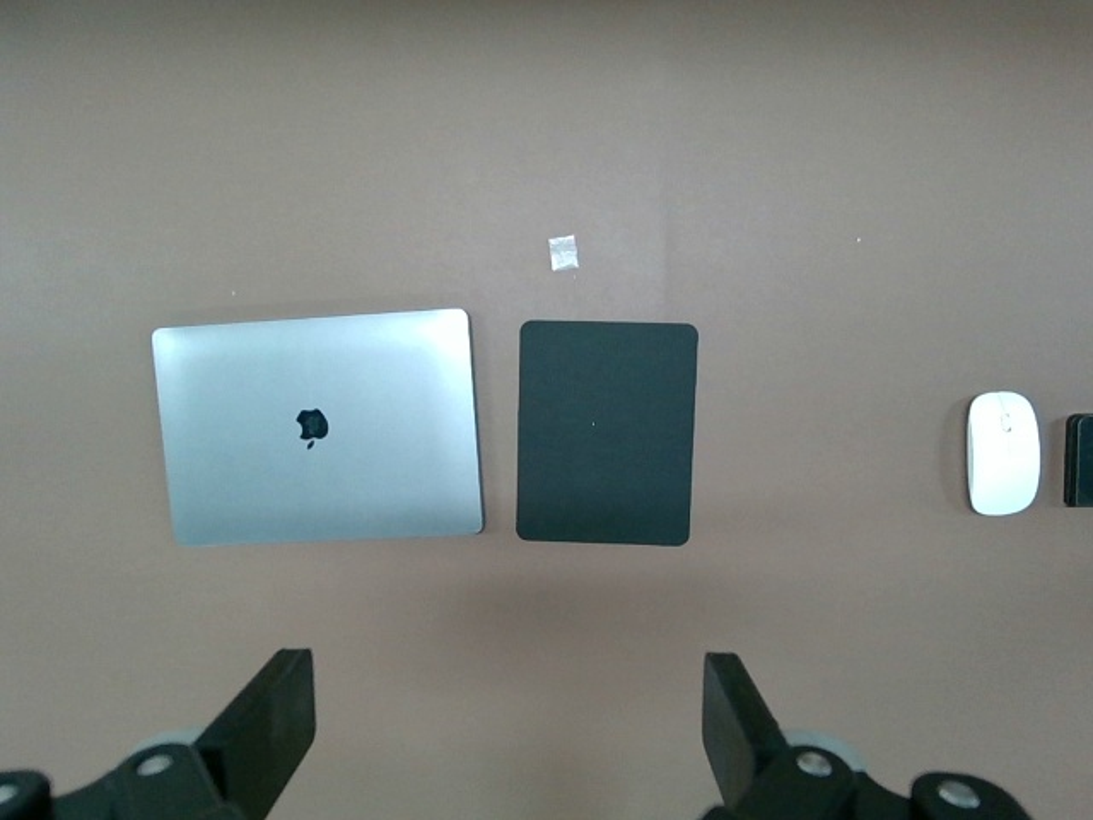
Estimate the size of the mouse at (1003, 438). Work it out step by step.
True size ≈ 11.1 cm
Endpoints: (1003, 392), (1003, 515)
Apparent size = 515 − 392 = 123 px
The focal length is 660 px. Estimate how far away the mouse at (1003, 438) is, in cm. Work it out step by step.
Distance from the camera = focal length × true size / apparent size = 660 × 11.1 / 123 = 59.6 cm
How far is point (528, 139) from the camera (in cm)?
59.0
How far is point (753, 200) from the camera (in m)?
0.586
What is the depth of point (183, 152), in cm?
60.8
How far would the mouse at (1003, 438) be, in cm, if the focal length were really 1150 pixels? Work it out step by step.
Distance from the camera = focal length × true size / apparent size = 1150 × 11.1 / 123 = 103.8 cm
